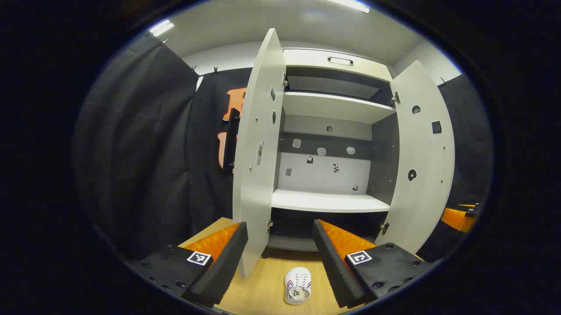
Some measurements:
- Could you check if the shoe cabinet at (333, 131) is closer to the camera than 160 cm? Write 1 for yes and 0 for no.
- 1
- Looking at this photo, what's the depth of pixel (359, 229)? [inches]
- Approximately 22 in.
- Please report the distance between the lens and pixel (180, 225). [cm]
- I'd say 75 cm.
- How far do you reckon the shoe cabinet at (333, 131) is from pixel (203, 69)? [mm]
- Roughly 1358 mm in a straight line.
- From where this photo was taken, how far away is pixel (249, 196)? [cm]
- It's about 25 cm away.
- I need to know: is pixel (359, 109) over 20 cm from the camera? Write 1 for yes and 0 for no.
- 1
